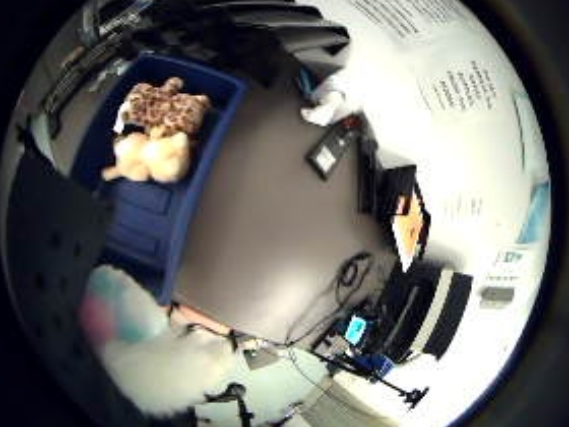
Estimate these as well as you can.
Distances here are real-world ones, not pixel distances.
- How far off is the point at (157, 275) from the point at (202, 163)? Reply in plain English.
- I get 21 cm.
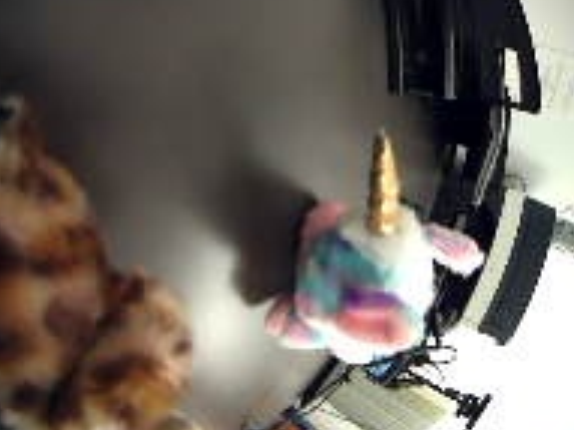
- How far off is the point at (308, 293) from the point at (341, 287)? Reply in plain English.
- I get 2 cm.
